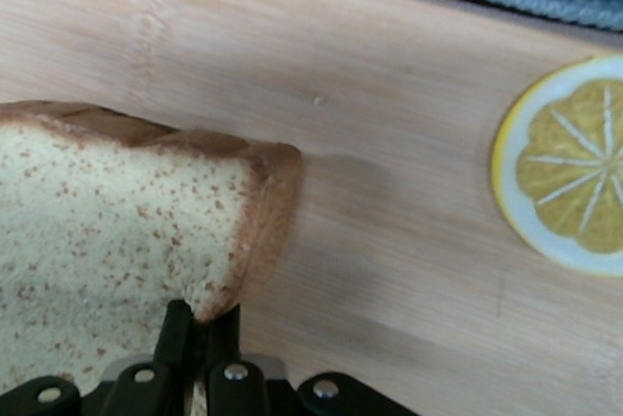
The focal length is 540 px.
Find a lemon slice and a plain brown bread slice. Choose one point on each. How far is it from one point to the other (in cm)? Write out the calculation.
Lemon slice: pixel (588, 147), depth ≈ 14.0 cm
Plain brown bread slice: pixel (56, 221), depth ≈ 15.5 cm
Gap in the image plane ≈ 14.6 cm
Depth gap = 15.5 - 14.0 = 1.5 cm
Total distance = √(gap in the image plane² + depth gap²) = √(14.6² + 1.5²) = 14.7 cm
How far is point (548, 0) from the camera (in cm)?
14.4
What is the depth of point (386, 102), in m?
0.155
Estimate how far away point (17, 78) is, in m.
0.187
